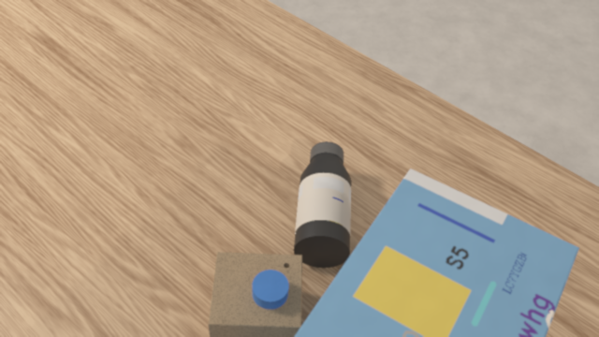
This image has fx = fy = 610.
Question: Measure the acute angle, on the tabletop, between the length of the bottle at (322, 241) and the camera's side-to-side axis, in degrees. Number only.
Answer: 86

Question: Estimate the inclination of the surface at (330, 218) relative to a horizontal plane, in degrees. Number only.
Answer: 12

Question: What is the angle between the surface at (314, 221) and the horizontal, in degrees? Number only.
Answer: 20

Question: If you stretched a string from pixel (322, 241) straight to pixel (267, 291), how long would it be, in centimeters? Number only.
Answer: 7

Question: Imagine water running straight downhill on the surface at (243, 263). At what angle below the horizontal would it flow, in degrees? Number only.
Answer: 0

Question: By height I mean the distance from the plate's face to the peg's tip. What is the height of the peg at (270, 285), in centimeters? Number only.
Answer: 1

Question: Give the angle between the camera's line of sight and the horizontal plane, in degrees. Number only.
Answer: 48

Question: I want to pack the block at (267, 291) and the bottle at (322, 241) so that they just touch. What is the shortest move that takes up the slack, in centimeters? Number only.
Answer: 2

